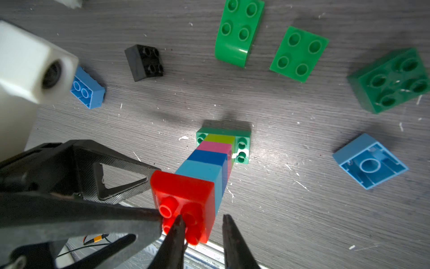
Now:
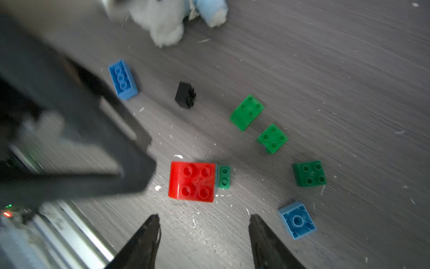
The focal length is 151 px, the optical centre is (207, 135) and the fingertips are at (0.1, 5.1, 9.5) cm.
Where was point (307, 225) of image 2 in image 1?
[389, 165]
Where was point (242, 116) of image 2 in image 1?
[232, 45]
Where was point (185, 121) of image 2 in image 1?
[167, 95]
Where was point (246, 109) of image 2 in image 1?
[233, 31]
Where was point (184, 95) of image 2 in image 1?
[139, 66]
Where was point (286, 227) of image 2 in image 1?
[350, 177]
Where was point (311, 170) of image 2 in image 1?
[393, 79]
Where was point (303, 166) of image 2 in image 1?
[373, 80]
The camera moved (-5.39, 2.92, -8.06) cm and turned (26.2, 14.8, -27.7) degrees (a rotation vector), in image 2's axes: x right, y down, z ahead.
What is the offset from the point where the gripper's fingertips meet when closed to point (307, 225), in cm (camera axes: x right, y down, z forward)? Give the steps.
Same point in image 1: (389, 165)
Lens distortion: small
Corrected for the turn = (389, 165) rotated by (-26.2, -14.8, 27.7) degrees = (306, 317)
Disparity in y = 317 - 225 = 92 px
Pixels from centre = 317 - 135 = 182 px
Depth = (focal length × move down - pixels from centre × move ahead) / disparity = (151 × 2.92 - 182 × (-8.06)) / 92 = (440.92 - (-1466.92)) / 92 = 1907.84 / 92 = 20.7 cm
Right of the camera ≈ 13.8 cm
Down from the camera ≈ 11.5 cm
Offset = (right, down, depth) - fingertips = (13.8, 11.5, 20.7) - (0.1, 5.1, 9.5) = (13.7, 6.4, 11.2) cm
Between the fingers? no
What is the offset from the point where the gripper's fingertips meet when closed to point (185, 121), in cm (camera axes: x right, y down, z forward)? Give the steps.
Same point in image 1: (167, 95)
Lens distortion: small
Corrected for the turn = (167, 95) rotated by (-26.2, -14.8, 27.7) degrees = (134, 138)
Disparity in x = 134 - 185 = -51 px
Pixels from centre = 134 - 207 = -73 px
Depth = (focal length × move right - pixels from centre × move ahead) / disparity = (151 × (-5.39) - (-73) × (-8.06)) / (-51) = (-813.89 - 588.38) / (-51) = -1402.27 / (-51) = 27.5 cm
Right of the camera ≈ -4.1 cm
Down from the camera ≈ -2.3 cm
Offset = (right, down, depth) - fingertips = (-4.1, -2.3, 27.5) - (0.1, 5.1, 9.5) = (-4.2, -7.4, 18.0) cm
Between the fingers? no
